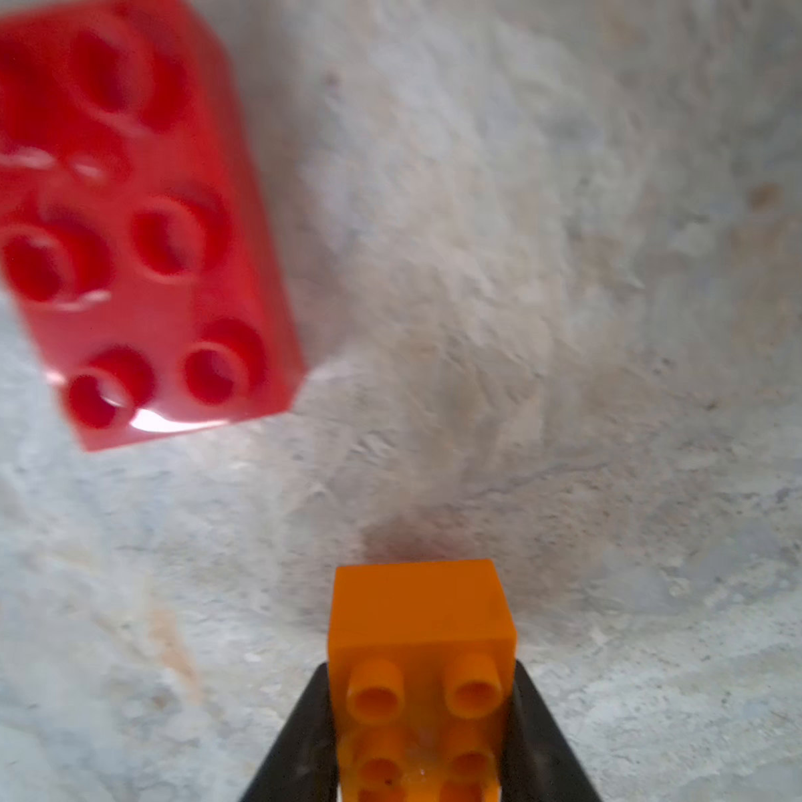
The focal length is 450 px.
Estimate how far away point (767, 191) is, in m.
0.08
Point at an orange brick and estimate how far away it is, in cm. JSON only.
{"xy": [420, 619], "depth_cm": 7.9}
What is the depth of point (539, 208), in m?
0.08
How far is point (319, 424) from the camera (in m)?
0.09
